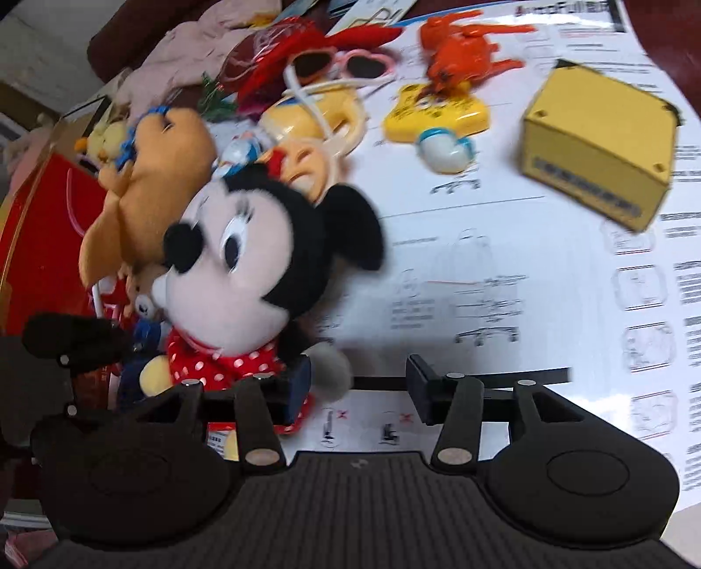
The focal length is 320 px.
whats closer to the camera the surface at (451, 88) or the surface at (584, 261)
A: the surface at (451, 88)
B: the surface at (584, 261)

B

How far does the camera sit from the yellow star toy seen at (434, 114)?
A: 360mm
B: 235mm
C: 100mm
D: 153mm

B

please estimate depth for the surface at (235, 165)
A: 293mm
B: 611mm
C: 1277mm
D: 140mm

A

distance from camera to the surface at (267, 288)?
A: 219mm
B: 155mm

B

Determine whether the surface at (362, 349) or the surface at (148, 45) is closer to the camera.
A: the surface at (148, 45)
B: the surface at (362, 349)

B

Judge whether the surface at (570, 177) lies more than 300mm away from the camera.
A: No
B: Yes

A

